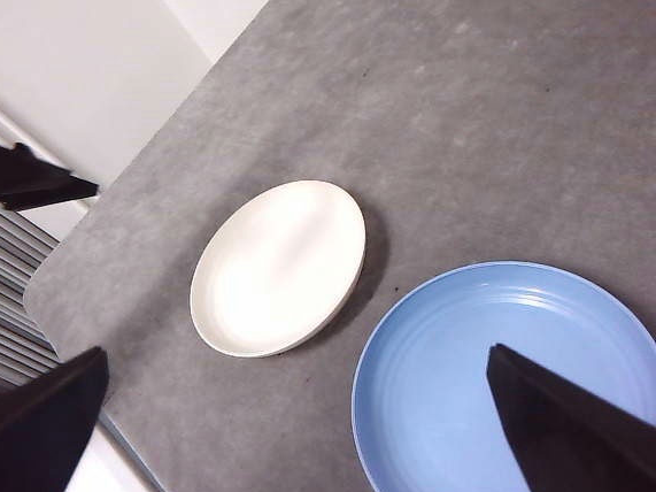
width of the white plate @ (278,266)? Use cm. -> around 19.9cm
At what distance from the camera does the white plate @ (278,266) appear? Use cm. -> around 53.1cm
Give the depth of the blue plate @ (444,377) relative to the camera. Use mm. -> around 374mm
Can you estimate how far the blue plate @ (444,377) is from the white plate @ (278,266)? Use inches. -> around 8.4in
